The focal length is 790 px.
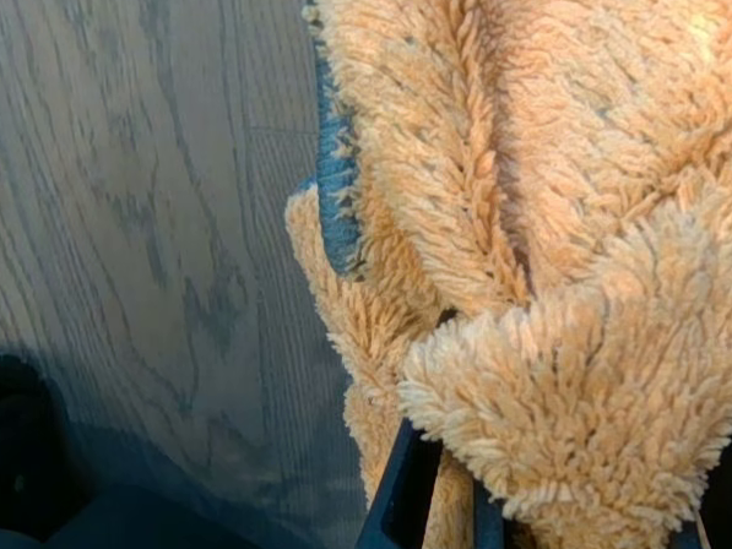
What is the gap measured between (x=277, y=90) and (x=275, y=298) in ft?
0.359

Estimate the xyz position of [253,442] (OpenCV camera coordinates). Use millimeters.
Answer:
(-65, 101, 478)

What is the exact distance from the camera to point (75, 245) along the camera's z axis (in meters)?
0.460

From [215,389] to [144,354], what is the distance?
45 mm

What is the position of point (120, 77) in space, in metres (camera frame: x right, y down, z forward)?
(-0.118, -0.096, 0.423)

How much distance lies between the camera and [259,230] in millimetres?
435

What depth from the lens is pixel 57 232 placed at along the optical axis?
18.12 inches

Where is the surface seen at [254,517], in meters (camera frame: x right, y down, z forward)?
(-0.069, 0.154, 0.503)

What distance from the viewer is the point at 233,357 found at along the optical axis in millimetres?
459

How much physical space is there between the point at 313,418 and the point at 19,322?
0.585 feet

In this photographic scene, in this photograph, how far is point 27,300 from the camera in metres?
0.482

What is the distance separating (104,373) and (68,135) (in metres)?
0.138

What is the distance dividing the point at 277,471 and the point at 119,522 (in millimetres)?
94

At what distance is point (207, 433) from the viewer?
484mm

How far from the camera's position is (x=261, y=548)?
20.20 inches

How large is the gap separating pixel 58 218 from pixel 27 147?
0.039 m

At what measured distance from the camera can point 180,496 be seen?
0.517 metres

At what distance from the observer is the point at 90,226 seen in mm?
455
